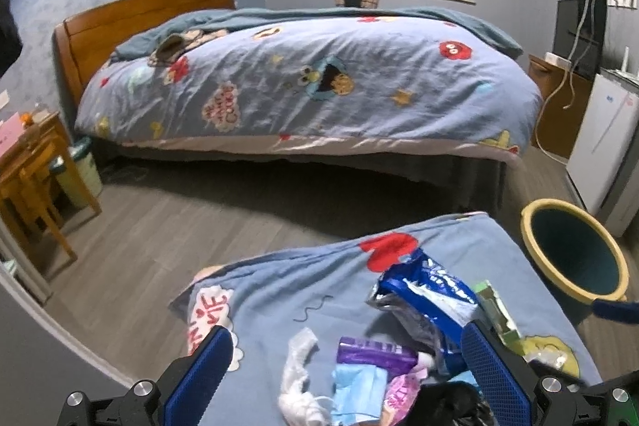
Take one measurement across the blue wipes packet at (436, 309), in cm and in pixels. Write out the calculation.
Real size ≈ 8.7 cm
Edges: (410, 336), (463, 282)
Apparent size = √((463 − 410)² + (336 − 282)²) = 76 px
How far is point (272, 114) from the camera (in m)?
0.683
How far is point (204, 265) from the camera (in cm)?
70.6
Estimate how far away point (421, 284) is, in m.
0.324
